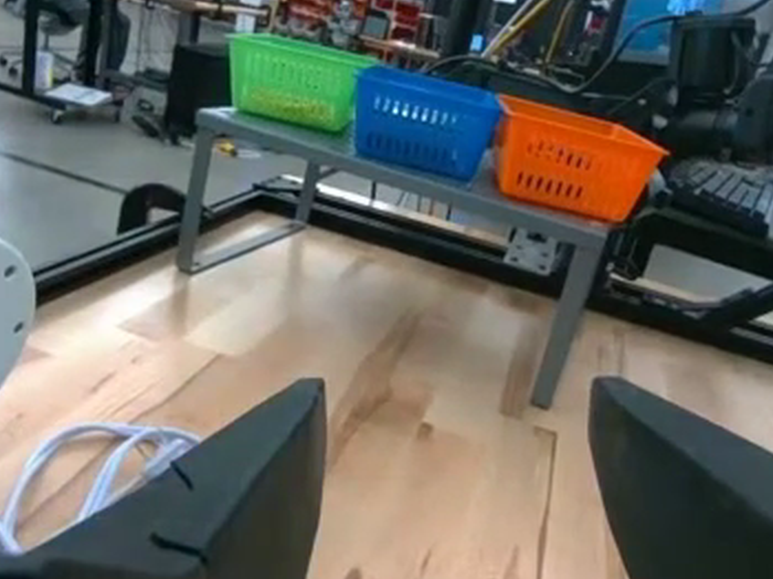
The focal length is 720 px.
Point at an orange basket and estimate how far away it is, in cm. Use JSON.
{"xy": [577, 164], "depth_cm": 50.2}
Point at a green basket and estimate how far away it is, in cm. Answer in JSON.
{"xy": [292, 76], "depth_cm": 56.4}
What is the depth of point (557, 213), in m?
0.507
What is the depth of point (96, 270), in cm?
54.9
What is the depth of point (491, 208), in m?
0.494
